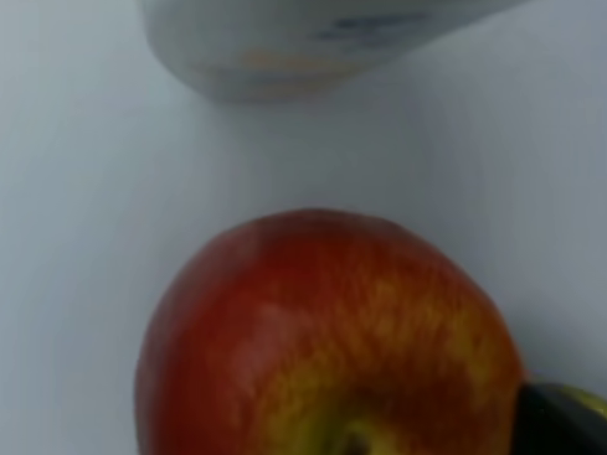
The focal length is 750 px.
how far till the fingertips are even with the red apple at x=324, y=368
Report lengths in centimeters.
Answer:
0.9 centimeters
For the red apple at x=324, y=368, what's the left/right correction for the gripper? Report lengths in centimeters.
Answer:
right 1.2 centimeters
